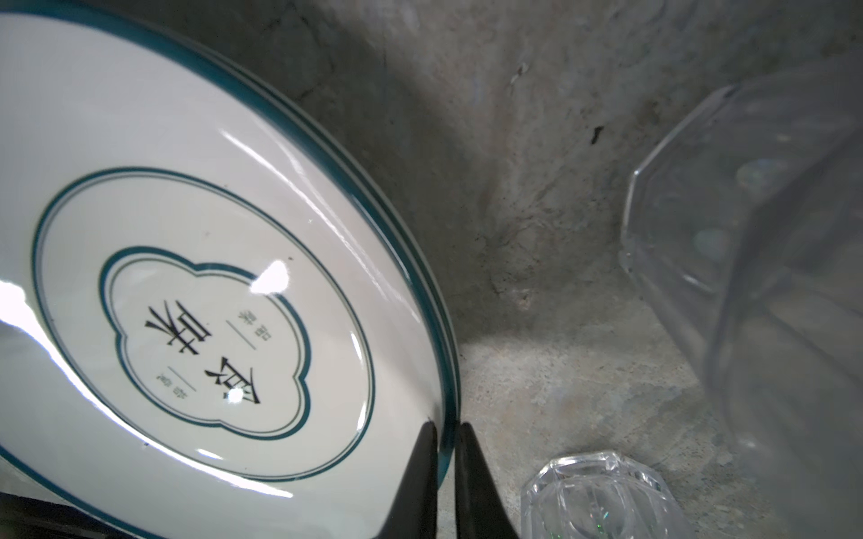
**How far is the fingertip position from the white plate at (229, 371), in centimeters? Tell me briefly.**
Approximately 8.7 cm.

